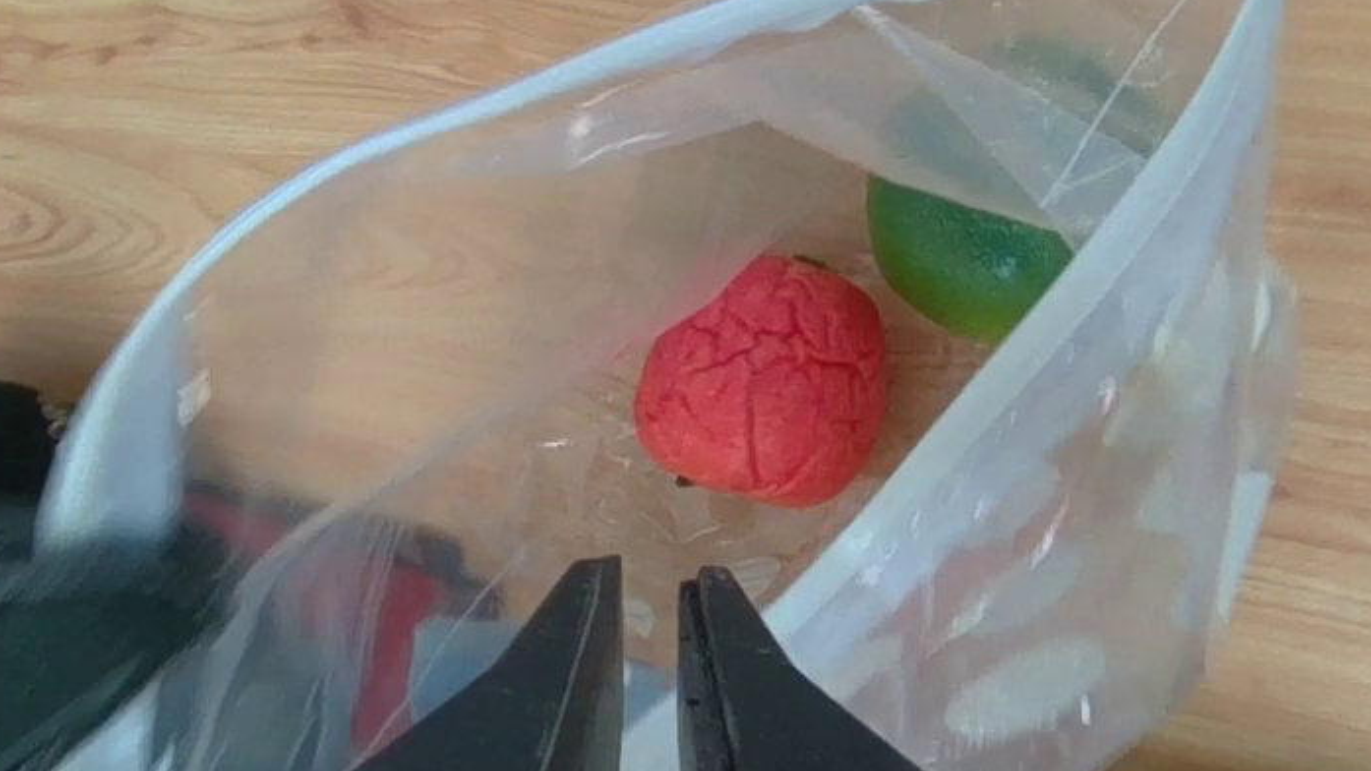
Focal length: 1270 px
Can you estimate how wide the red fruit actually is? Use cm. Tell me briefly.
The red fruit measures 6.2 cm across.
